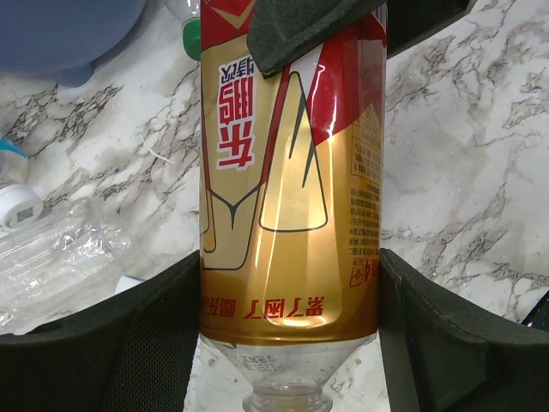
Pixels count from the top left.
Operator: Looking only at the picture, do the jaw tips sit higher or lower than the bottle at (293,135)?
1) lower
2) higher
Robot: 1)
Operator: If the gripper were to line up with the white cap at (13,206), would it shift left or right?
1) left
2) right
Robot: 1)
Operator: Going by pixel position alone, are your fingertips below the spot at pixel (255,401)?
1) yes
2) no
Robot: 2)
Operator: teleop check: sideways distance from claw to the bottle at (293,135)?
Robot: 0.003 meters to the right
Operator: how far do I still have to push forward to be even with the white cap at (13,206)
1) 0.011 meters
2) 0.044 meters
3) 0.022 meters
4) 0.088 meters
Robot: 4)
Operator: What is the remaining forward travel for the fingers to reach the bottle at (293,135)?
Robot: 0.009 meters
